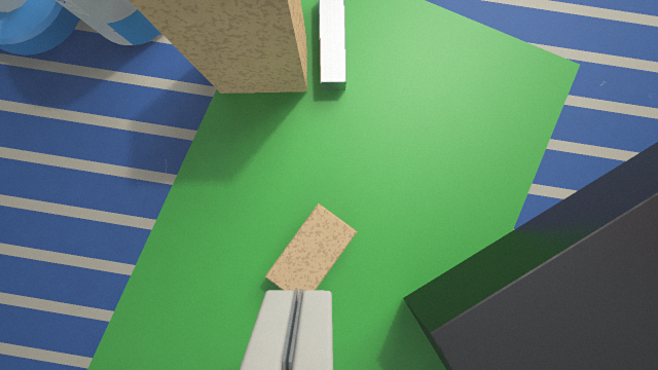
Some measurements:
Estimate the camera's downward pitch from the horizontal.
87°
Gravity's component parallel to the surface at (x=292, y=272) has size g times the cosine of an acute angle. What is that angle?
90°
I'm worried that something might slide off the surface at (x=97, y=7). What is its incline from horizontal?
90°
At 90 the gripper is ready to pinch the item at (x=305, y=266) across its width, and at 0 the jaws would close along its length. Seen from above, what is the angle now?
54°
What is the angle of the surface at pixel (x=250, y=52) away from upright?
0°
